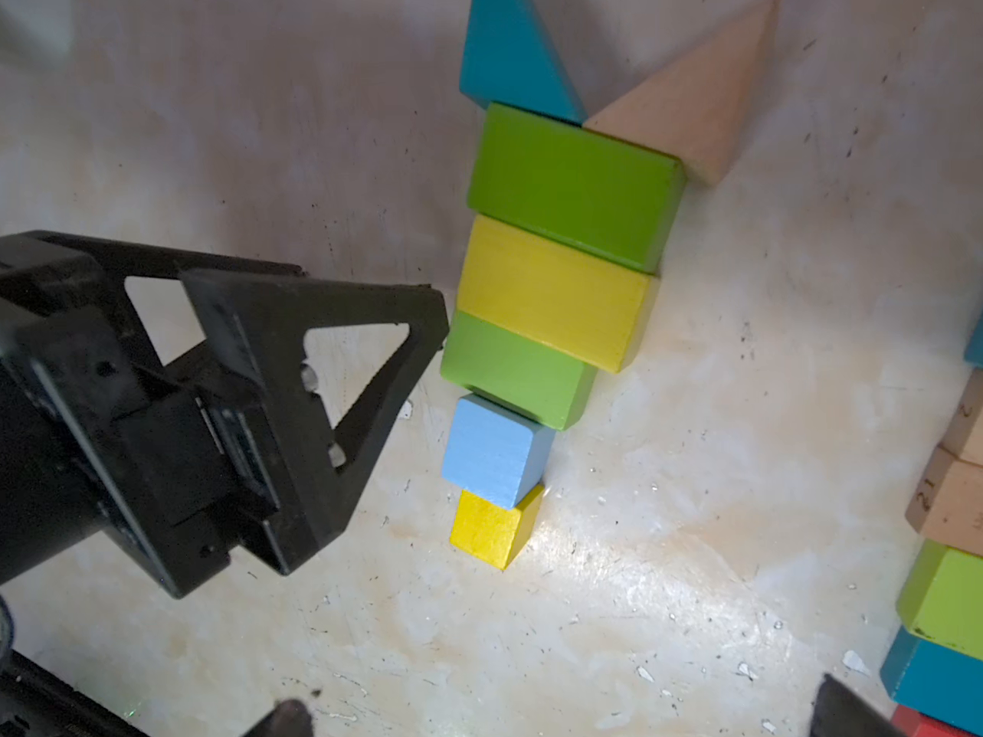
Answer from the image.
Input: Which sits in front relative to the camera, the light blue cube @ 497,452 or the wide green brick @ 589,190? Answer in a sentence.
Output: Pretty sure it's the wide green brick.
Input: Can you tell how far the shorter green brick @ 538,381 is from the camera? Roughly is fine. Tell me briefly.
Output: 18 centimetres or so.
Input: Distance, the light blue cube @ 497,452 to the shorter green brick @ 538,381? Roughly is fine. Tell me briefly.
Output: Around 3 centimetres.
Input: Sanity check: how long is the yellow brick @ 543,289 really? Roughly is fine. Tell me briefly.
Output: Roughly 6 centimetres at its longest.
